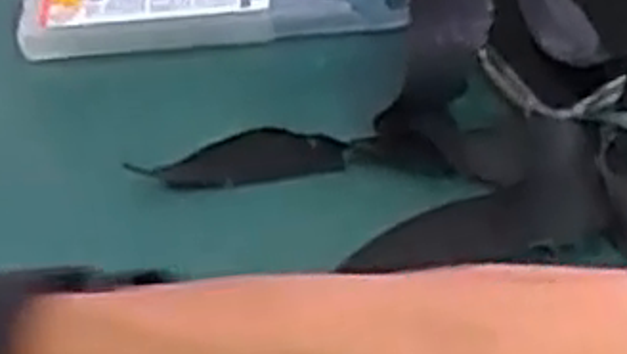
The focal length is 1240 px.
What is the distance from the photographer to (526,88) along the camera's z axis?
371mm

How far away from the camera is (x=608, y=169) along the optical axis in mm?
347

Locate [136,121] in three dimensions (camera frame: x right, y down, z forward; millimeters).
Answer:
(-58, -18, 420)

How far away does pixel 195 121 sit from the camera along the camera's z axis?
1.373ft

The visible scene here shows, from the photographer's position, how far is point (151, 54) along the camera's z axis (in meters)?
0.412

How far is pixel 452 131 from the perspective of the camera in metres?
0.373

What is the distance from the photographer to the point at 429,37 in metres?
0.379

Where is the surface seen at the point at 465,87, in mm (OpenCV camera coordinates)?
(46, -27, 377)

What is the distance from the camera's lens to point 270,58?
41.1cm

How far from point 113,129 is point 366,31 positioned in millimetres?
90

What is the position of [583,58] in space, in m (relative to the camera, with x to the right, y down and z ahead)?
(0.081, -0.036, 0.366)

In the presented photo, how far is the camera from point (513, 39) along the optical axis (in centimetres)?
37.8

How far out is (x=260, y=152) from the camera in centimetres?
38.3
